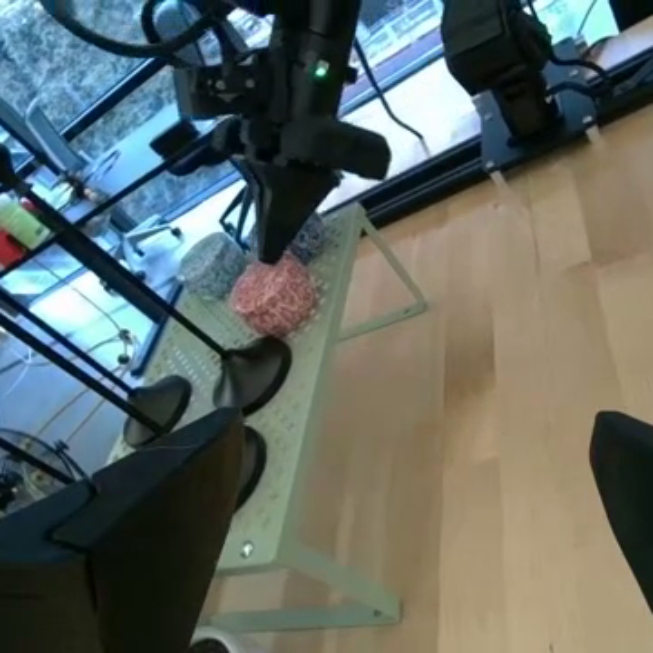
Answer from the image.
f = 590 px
Operator: 0.5 m forward along the gripper axis — would that still leave it short of the small pink woven ball? Answer yes or no.
Robot: No
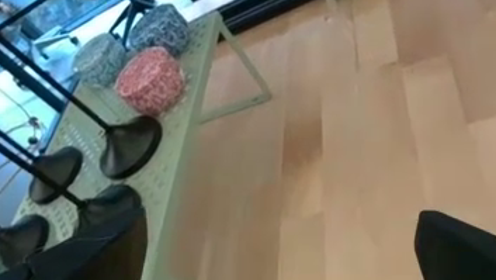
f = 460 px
Operator: 0.2 m forward along the gripper axis — would that still leave it short of the black candle stick holder near (135, 137)? Answer yes or no.
Robot: Yes
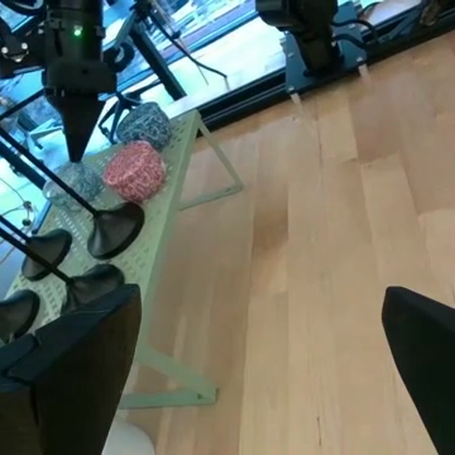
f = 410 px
Operator: 0.58 m forward along the gripper axis — would that still leave it short of the small pink woven ball? Answer yes or no.
Robot: No
